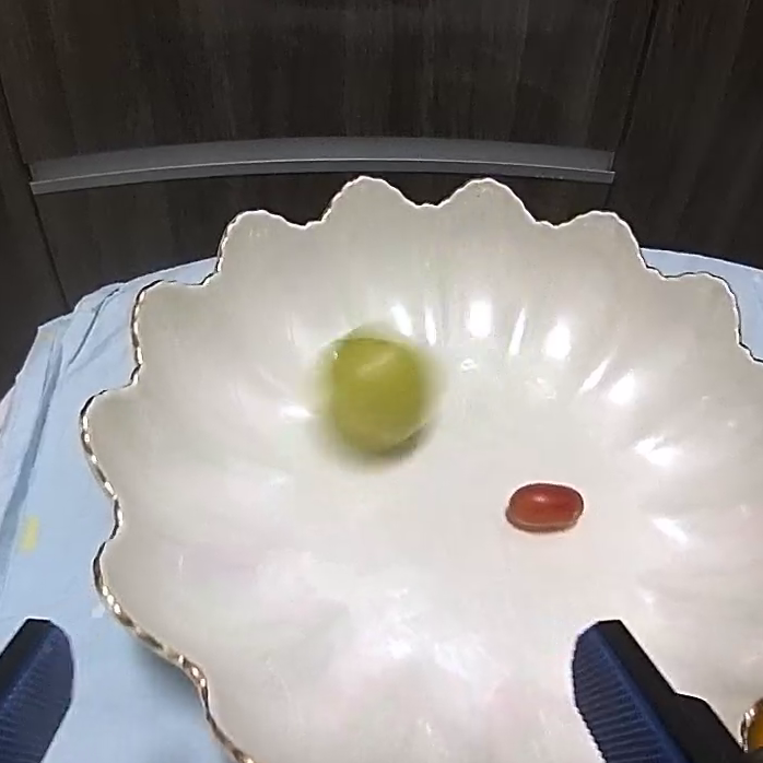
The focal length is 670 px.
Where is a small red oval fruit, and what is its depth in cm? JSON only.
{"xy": [544, 507], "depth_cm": 25.2}
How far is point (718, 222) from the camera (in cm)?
63.0
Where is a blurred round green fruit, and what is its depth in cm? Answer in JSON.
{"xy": [375, 392], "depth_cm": 25.5}
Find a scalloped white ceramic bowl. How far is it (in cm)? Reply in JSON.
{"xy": [747, 400], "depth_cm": 25.0}
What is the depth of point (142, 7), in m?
0.455
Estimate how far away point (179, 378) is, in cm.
25.6
